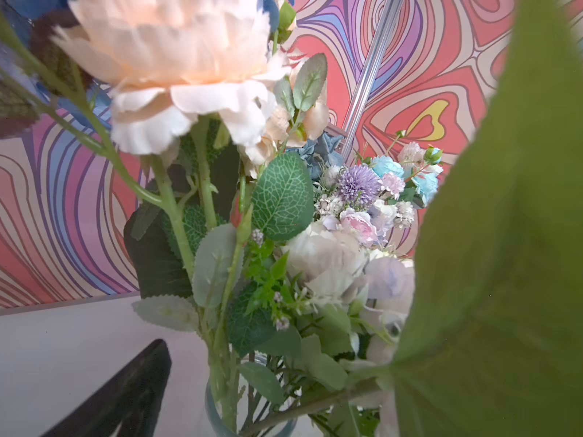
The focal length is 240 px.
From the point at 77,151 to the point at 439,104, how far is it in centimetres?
76.5

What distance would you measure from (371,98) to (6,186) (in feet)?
2.710

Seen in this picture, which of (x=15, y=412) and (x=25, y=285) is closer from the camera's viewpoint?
(x=15, y=412)

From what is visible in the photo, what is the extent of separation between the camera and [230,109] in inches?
2.82

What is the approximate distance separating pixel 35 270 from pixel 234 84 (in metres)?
0.545

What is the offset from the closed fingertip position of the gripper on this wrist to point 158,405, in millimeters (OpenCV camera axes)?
(-46, 14, -6)

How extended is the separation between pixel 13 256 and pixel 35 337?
0.130 meters

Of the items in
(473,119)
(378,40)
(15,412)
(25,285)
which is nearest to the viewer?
(15,412)

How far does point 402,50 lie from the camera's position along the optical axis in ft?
2.233

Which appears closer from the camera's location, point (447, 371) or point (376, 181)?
point (447, 371)

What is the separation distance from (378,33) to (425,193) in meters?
0.546

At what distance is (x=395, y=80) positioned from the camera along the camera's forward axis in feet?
2.268

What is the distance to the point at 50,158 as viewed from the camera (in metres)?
0.375

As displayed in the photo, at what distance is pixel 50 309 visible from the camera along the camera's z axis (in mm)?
403

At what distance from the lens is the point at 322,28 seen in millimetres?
609

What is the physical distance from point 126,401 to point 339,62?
781 millimetres

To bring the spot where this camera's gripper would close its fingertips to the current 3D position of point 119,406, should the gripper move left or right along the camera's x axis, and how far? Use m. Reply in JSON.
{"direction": "left", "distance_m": 0.046}

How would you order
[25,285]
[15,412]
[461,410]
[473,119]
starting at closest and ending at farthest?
[461,410]
[15,412]
[25,285]
[473,119]

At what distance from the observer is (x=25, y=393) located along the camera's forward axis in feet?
0.961

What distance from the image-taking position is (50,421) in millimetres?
278

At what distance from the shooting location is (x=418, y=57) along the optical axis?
64.7cm

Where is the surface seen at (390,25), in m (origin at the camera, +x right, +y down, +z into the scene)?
(0.286, -0.523, 0.705)

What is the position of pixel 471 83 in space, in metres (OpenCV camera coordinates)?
(0.409, -0.286, 0.560)

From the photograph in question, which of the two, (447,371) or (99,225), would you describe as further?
(99,225)

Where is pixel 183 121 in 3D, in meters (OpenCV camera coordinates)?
(-0.032, -0.026, 0.071)

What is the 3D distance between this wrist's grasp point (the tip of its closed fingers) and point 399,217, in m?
0.323

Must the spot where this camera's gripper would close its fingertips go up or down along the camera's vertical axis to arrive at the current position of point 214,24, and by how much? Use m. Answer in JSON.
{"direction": "up", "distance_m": 0.100}
